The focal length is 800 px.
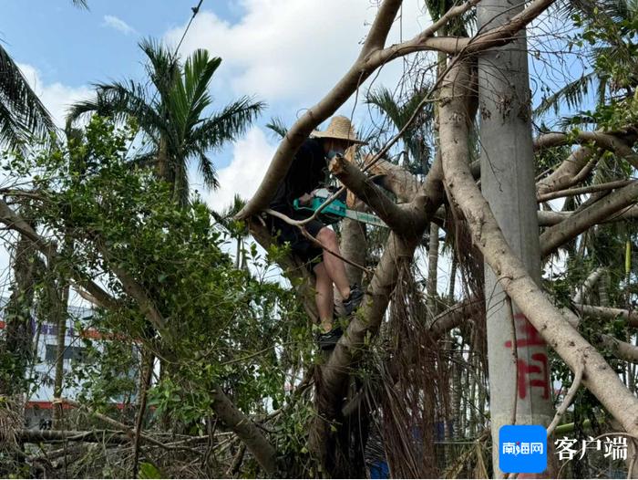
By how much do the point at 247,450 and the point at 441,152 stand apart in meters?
3.43

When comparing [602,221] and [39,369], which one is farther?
[39,369]

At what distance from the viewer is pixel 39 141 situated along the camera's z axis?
547cm

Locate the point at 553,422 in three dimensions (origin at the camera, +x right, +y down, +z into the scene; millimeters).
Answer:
(924, 719, 3150)

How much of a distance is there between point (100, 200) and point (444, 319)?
2.49 meters

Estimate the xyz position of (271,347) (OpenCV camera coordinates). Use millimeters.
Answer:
(-311, 695, 5195)

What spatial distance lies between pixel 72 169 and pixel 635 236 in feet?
41.0

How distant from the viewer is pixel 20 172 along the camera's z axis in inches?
215

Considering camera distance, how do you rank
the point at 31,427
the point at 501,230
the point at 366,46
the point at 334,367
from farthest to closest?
the point at 31,427, the point at 334,367, the point at 366,46, the point at 501,230

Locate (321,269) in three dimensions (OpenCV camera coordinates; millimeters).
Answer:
(17, 216, 5824)

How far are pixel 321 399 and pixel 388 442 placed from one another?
2.23ft

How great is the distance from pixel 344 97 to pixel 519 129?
3.70 feet

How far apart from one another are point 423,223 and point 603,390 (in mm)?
2177

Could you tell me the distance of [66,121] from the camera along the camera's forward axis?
15.8m

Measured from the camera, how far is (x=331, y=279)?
19.1 feet

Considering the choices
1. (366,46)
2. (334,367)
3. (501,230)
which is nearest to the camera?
(501,230)

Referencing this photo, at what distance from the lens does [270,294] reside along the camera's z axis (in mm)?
5168

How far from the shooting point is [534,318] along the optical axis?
3.41 meters

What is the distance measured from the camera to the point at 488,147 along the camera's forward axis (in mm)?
4270

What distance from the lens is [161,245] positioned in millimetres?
5289

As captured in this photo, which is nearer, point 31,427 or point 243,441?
point 243,441

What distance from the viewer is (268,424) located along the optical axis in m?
6.50

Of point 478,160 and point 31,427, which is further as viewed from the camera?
point 31,427
